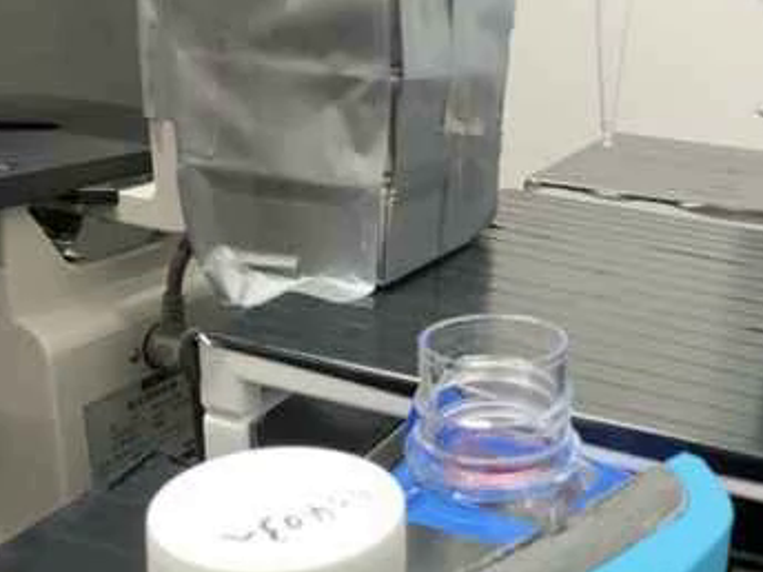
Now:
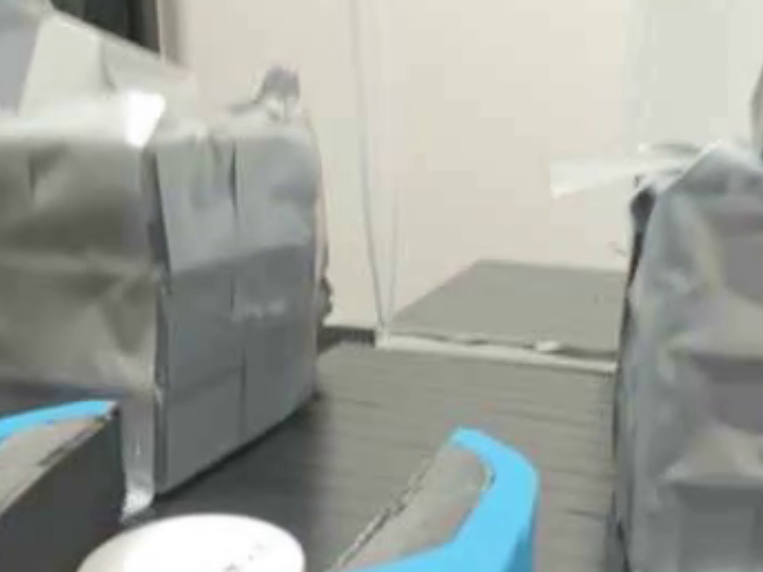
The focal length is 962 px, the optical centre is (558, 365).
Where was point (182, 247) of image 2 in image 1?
[413, 54]
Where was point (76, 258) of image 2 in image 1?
[320, 59]
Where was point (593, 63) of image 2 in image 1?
out of view
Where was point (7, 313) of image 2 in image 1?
[253, 111]
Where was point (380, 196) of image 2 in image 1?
hidden
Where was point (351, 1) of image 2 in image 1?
out of view
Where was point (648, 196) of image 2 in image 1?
out of view
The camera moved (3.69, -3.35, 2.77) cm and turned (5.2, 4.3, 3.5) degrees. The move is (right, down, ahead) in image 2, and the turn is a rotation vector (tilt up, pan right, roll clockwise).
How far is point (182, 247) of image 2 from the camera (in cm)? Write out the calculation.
Same point in image 1: (413, 54)
Lens distortion: small
With the camera's turn undone = (413, 54) rotated by (-5.2, -4.3, -3.5) degrees = (327, 156)
Shift in x = 327 − 182 = 145 px
Pixels from centre = 327 − 558 = -231 px
Depth = (focal length × move right − pixels from centre × move ahead) ÷ shift = (962 × 3.69 − (-231) × 2.77) ÷ 145 = (3549.78 − (-639.87)) ÷ 145 = 4189.65 ÷ 145 = 28.9 cm
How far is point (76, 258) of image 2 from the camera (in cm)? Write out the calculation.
Same point in image 1: (320, 59)
Lens distortion: small
With the camera's turn undone = (320, 59) rotated by (-5.2, -4.3, -3.5) degrees = (233, 164)
Shift in x = 233 − 76 = 157 px
Pixels from centre = 233 − 558 = -325 px
Depth = (focal length × move right − pixels from centre × move ahead) ÷ shift = (962 × 3.69 − (-325) × 2.77) ÷ 157 = (3549.78 − (-900.25)) ÷ 157 = 4450.03 ÷ 157 = 28.3 cm
